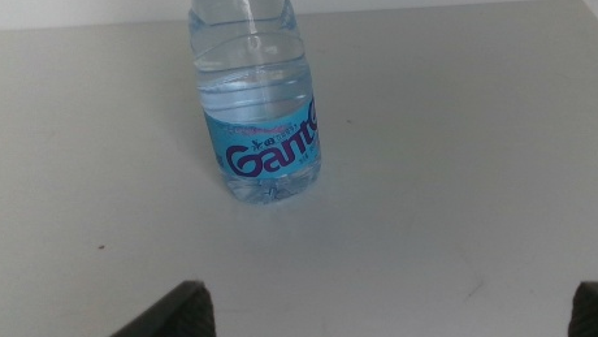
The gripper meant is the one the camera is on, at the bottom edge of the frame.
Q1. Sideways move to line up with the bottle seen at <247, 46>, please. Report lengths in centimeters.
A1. left 6.8

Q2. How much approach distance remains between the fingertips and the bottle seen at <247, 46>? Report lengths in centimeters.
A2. 21.6

